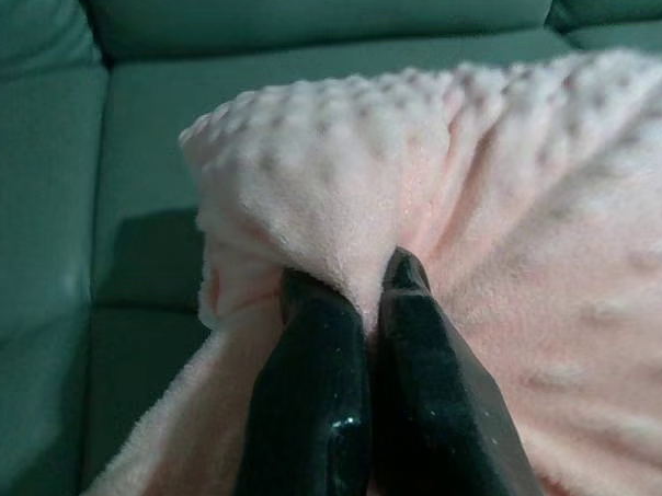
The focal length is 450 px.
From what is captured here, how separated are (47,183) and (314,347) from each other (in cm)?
38.7

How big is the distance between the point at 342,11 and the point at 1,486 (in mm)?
467

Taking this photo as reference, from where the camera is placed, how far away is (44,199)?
1.176ft

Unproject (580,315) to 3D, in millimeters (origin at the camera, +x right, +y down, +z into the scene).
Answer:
(53, 14, 95)

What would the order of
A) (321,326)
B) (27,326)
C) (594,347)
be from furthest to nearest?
(27,326)
(594,347)
(321,326)

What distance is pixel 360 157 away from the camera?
9.3cm

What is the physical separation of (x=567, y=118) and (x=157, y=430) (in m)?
0.126

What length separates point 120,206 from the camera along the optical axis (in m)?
0.363

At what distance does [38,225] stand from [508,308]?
14.41 inches

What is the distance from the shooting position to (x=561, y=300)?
0.096 metres

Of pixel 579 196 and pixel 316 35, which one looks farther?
pixel 316 35

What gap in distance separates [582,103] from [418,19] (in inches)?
15.67

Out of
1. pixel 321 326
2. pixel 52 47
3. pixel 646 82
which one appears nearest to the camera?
pixel 321 326

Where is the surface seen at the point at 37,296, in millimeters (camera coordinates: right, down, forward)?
(-210, 35, 318)

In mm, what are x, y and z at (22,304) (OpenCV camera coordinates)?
(-218, 40, 314)

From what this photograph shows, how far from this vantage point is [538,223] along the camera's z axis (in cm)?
10.3

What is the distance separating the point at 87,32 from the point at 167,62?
80mm

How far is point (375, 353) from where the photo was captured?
7.2cm

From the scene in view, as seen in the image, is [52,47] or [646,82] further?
[52,47]

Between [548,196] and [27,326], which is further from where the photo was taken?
[27,326]

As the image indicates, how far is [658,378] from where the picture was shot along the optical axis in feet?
0.315

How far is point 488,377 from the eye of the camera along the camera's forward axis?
0.219 ft

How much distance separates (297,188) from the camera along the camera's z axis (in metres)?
0.086
